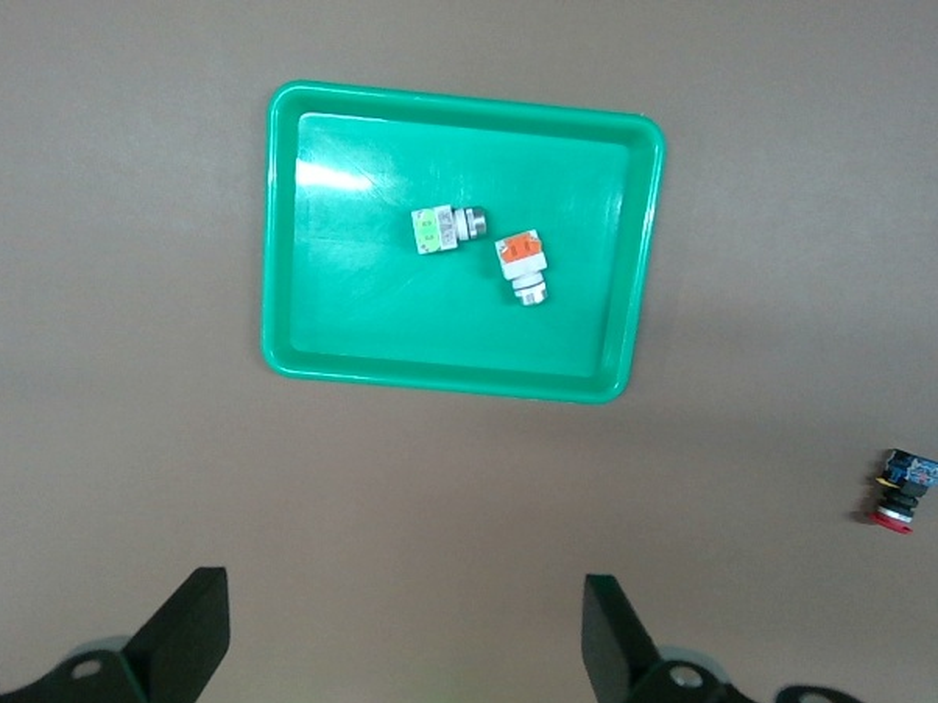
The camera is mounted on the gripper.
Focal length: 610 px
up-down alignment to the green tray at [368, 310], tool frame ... up: 9.2cm
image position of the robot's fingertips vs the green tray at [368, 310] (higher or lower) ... lower
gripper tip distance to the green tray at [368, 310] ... 42.3cm
